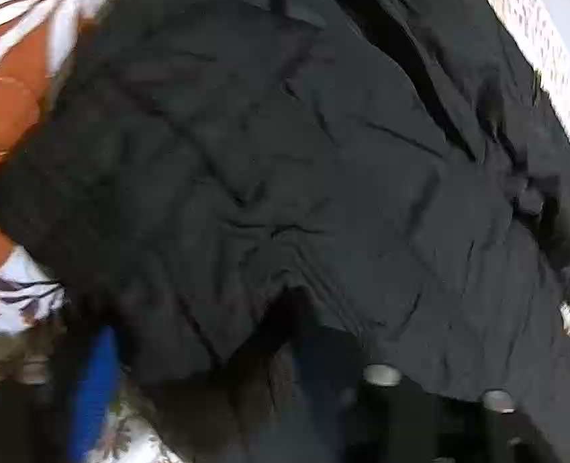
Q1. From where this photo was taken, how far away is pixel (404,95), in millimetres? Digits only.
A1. 199

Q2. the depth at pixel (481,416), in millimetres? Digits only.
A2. 75

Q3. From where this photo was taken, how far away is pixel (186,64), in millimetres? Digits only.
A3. 121

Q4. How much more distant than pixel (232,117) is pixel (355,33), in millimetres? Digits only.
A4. 55

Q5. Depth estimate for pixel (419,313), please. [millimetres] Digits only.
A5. 189

